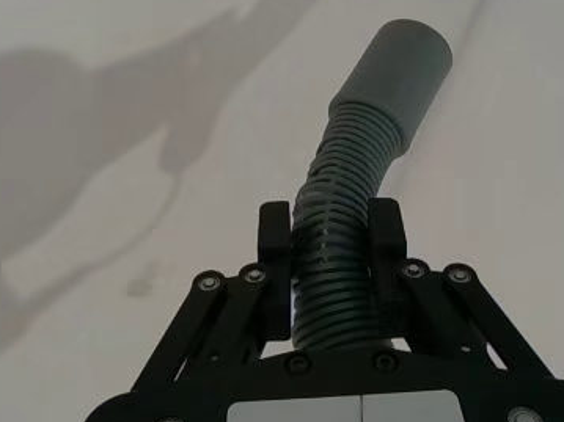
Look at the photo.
hey which is further back, pixel <553, 414> or pixel <368, 291>
pixel <368, 291>

What distance separates pixel <553, 414> from pixel <333, 291>? Round it.
6 cm

distance from camera to pixel <333, 291>? Round it.
16 cm

